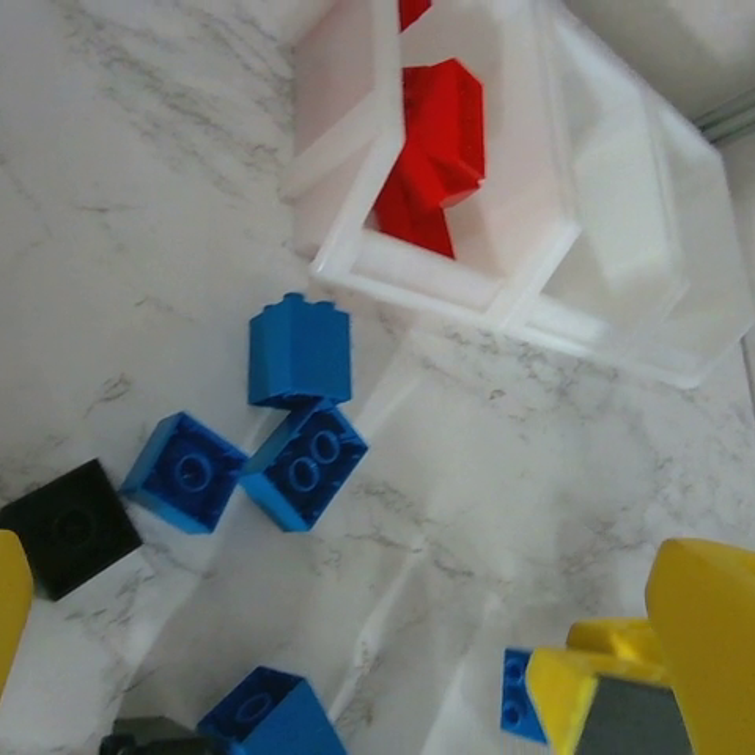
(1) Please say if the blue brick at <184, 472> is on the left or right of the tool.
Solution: left
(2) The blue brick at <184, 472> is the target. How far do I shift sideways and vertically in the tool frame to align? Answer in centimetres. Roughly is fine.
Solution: 5 to the left, 6 down
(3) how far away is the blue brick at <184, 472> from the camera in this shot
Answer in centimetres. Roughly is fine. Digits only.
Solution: 22
